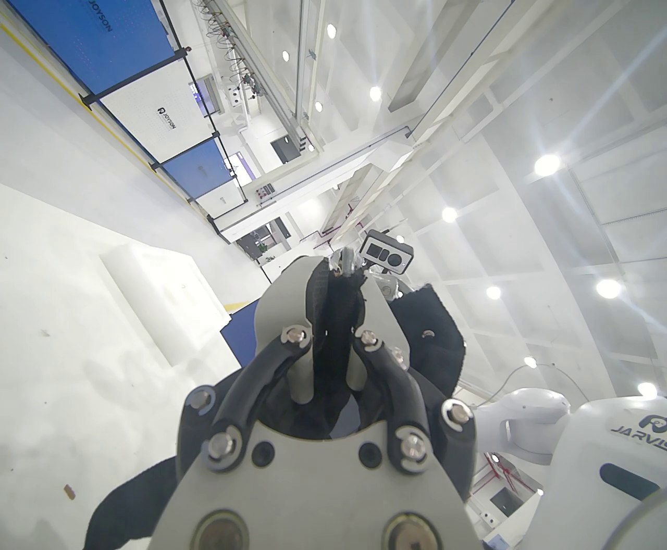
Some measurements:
**Tell which is farther away: the spot at (415, 27) or the spot at (346, 119).**
The spot at (346, 119)

**Measure the spot at (346, 119) to the spot at (493, 200), straight line.**
3.19 m

**Depth check: which is nearer the camera, the spot at (490, 330) or the spot at (283, 363)?**
The spot at (283, 363)

